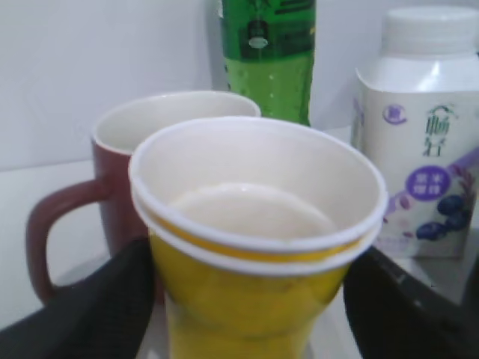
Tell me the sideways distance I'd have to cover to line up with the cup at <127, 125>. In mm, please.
Just about 59 millimetres to the left.

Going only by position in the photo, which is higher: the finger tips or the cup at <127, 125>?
In the photo, the cup at <127, 125> appears higher than the finger tips.

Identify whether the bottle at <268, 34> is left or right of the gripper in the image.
Looks like right.

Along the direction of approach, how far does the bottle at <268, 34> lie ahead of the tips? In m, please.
Estimated 0.122 metres.

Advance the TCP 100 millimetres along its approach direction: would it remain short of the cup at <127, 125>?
nope

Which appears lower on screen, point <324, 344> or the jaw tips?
Point <324, 344> is lower in the camera image.

